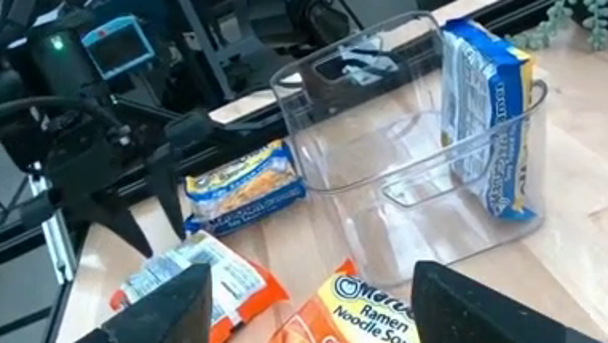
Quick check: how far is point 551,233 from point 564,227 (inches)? Around 0.4 in
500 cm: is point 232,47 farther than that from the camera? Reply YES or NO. NO
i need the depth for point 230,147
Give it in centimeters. Around 64.6 cm
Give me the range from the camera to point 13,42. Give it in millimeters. Around 377 mm
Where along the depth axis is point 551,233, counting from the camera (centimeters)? Around 37.7 cm
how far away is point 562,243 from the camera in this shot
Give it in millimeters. Around 367 mm
